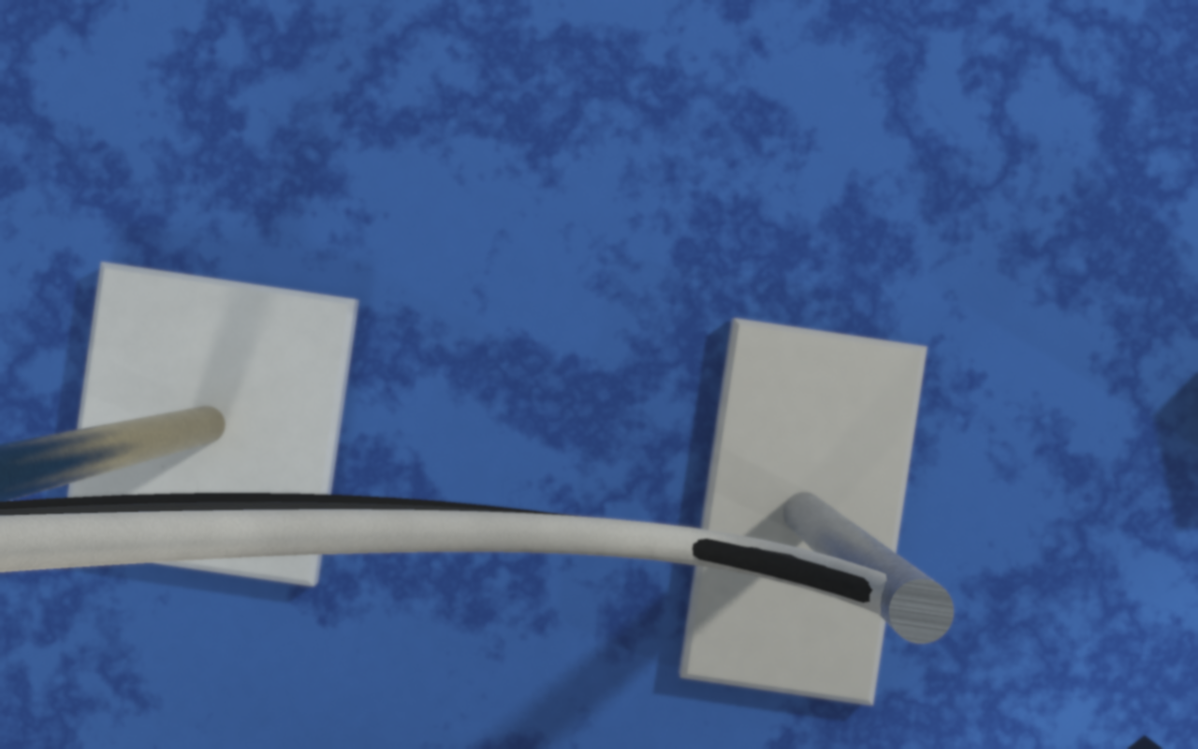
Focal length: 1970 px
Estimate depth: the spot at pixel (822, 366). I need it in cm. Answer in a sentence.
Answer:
Measured from the camera, the spot at pixel (822, 366) is 68.1 cm away.
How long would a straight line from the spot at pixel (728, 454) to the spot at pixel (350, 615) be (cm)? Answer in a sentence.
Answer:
The 3D distance between the spot at pixel (728, 454) and the spot at pixel (350, 615) comes to 14.5 cm.
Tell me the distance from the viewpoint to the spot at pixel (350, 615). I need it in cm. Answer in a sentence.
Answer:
Relative to the camera, the spot at pixel (350, 615) sits at a depth of 69.8 cm.
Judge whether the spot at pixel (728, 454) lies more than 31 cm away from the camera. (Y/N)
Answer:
Y
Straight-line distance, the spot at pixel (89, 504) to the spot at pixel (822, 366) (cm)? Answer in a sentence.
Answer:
The vector from the spot at pixel (89, 504) to the spot at pixel (822, 366) has a length of 33.8 cm.
